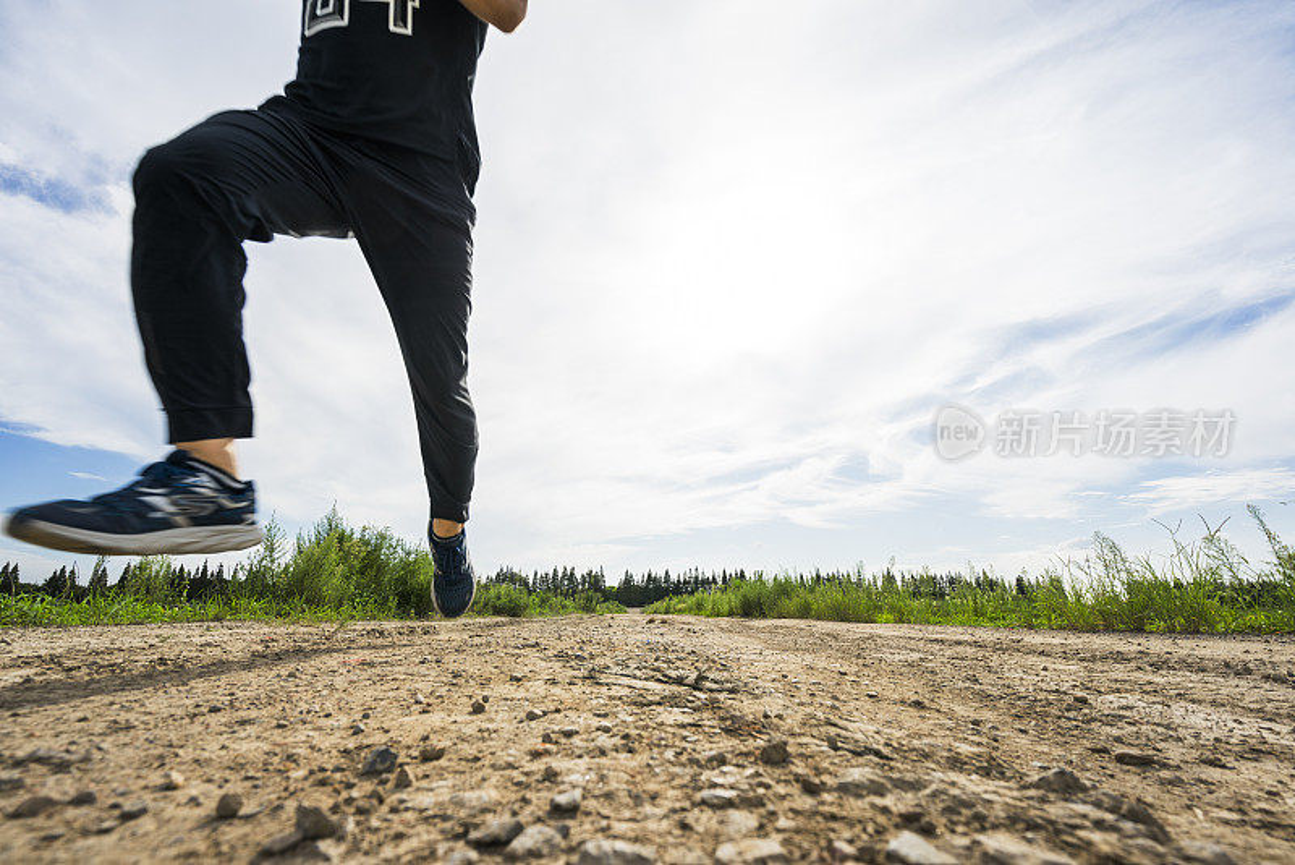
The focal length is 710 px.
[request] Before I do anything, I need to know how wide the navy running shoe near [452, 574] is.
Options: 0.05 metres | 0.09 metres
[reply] 0.09 metres
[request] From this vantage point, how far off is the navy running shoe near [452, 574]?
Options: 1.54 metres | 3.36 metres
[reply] 1.54 metres
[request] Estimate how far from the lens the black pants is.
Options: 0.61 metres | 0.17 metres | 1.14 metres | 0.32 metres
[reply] 1.14 metres
